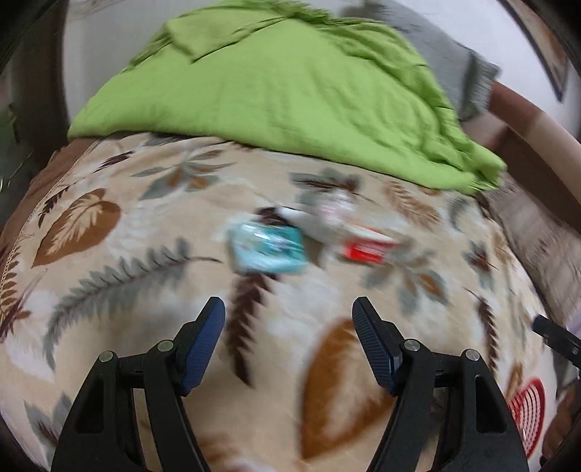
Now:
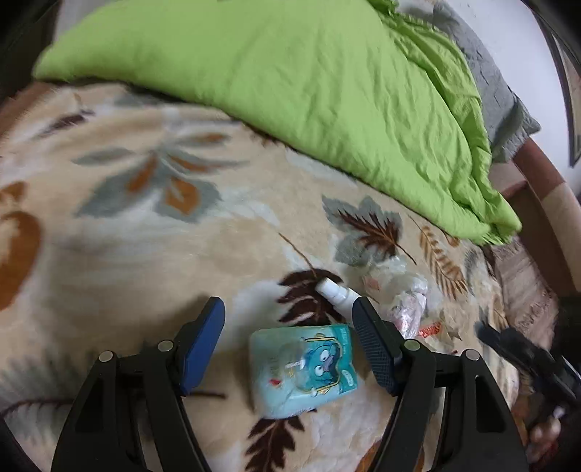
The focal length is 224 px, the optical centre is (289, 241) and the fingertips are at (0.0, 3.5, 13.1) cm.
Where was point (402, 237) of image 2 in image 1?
[361, 189]
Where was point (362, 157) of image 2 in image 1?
[318, 142]
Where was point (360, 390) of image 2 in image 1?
[323, 277]
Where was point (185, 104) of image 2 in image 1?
[193, 138]
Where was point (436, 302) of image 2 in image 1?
[401, 229]
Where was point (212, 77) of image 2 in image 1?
[205, 116]
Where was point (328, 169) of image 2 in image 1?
[293, 156]
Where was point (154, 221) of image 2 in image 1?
[185, 195]
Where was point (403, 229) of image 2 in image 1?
[363, 184]
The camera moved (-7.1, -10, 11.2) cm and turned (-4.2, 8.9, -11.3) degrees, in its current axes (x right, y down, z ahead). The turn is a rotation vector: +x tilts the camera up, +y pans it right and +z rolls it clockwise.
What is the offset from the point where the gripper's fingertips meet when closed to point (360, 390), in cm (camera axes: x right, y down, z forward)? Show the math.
Same point in image 1: (323, 277)
Lens distortion: too large to triangulate
Depth by eye: about 14.7 cm
Right of the camera: about 5.9 cm
Down from the camera: about 12.3 cm
From the fingertips = (right, down, depth) - fingertips = (5.9, 12.3, 14.7) - (0.0, 3.5, 13.1) = (5.9, 8.8, 1.6) cm
Would closing now pinch that exact spot? no
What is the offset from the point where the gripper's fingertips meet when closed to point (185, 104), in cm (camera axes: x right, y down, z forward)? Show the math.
Same point in image 1: (193, 138)
Lens distortion: too large to triangulate
Depth by eye: about 21.0 cm
Right of the camera: about -12.5 cm
Down from the camera: about -16.5 cm
From the fingertips = (right, down, depth) - fingertips = (-12.5, -16.5, 21.0) - (0.0, 3.5, 13.1) = (-12.5, -20.0, 7.9) cm
Would closing now pinch that exact spot? no
